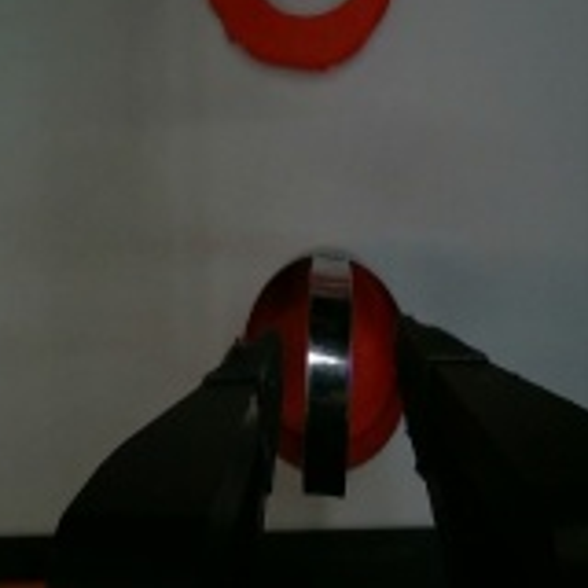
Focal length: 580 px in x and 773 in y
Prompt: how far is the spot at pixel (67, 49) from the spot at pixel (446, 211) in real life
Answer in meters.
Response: 0.150 m

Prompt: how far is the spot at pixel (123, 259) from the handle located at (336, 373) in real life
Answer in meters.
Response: 0.105 m

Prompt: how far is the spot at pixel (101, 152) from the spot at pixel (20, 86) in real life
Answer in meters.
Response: 0.037 m

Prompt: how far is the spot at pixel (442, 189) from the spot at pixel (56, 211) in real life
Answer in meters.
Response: 0.146 m

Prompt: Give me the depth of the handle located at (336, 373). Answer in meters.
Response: 0.153 m

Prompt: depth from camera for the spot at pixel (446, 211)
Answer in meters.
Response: 0.212 m

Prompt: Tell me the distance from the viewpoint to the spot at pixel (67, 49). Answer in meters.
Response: 0.218 m

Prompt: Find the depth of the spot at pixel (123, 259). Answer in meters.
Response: 0.220 m

